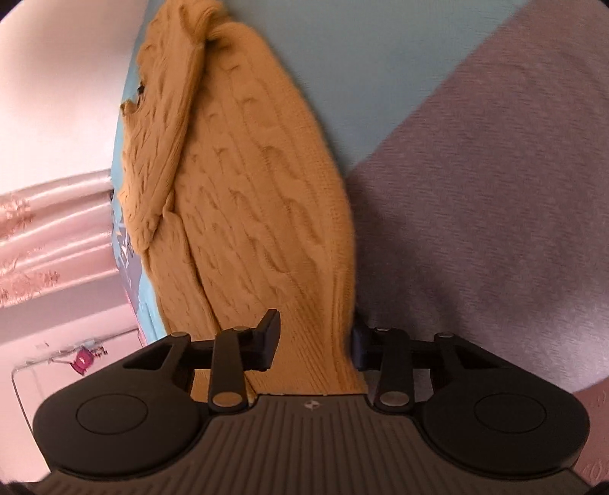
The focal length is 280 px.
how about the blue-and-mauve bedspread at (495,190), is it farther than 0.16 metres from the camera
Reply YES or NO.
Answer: NO
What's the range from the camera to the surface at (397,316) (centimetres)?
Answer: I'd estimate 13.5 centimetres.
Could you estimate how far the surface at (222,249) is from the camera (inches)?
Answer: Depth: 8.3 inches.
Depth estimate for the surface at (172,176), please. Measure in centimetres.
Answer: It's about 26.1 centimetres away.
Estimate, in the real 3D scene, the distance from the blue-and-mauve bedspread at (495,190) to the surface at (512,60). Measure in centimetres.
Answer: Looks like 5.2 centimetres.
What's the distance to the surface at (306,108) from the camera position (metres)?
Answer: About 0.132 metres from the camera.
